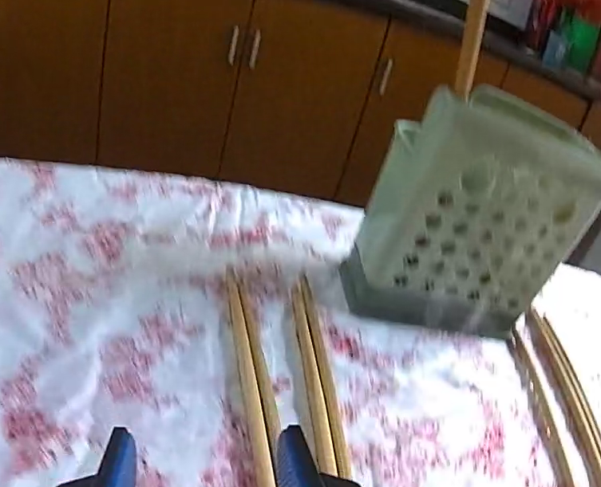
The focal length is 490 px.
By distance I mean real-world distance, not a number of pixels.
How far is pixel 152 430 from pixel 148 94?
1283 mm

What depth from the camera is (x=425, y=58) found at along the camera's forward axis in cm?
135.5

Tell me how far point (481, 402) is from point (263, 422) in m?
0.137

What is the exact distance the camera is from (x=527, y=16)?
182.0 centimetres

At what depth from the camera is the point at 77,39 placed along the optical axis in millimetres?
1173

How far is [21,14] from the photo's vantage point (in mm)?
1092

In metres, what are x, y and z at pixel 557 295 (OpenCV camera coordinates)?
(0.243, 0.038, 0.414)

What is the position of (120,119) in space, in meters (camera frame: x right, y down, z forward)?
(-0.508, -0.375, 1.336)

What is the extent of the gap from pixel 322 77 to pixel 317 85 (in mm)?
29

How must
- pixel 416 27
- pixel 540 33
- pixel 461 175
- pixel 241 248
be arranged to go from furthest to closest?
pixel 540 33 > pixel 416 27 > pixel 241 248 > pixel 461 175

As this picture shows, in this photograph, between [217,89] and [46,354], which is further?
[217,89]

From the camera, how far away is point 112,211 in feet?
1.013

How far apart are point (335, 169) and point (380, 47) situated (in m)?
0.415

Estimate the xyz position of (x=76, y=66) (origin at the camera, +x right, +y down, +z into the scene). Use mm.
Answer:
(-599, -523, 1217)

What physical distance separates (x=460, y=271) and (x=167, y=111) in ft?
4.032

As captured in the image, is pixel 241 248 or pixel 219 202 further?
pixel 219 202

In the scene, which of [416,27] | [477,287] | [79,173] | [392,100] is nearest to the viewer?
[477,287]

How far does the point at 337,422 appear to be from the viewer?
215mm

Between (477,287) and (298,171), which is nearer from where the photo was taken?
(477,287)

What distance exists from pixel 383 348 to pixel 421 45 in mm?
1276

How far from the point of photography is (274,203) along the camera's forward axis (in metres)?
0.374

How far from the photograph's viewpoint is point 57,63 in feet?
3.930

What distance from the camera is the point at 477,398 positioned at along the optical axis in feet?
0.875
